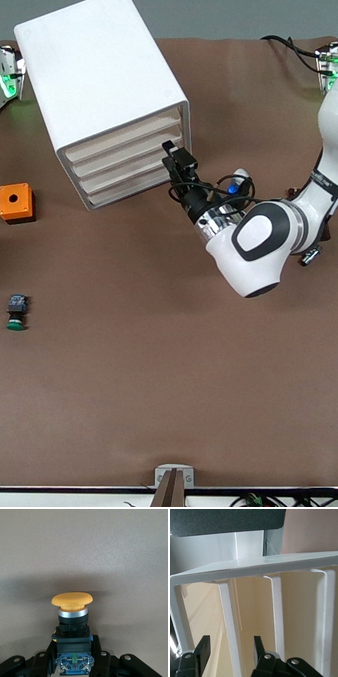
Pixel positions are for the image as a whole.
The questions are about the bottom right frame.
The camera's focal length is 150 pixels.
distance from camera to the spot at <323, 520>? Estimated at 0.353 meters.
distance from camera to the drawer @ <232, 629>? Estimated at 0.197 meters.
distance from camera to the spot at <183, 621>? Estimated at 0.185 meters.
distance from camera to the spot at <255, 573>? Estimated at 0.178 meters.
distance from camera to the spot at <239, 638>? Estimated at 0.214 meters.
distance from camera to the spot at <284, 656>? Estimated at 0.225 meters.
